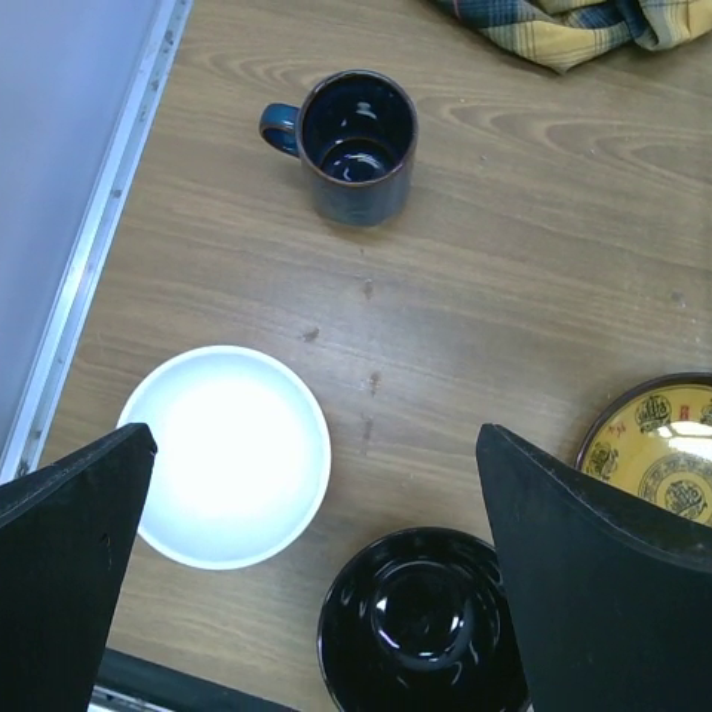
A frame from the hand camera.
Suppose two copies of the cloth at (556, 33) slid sideways at the same speed in opposite directions. Which way, left or right, is the one that exits the photo last going?
Answer:
left
Of the two sideways gaps around the yellow plate at (687, 444), is the gap to the left border the larger one?
Answer:
yes
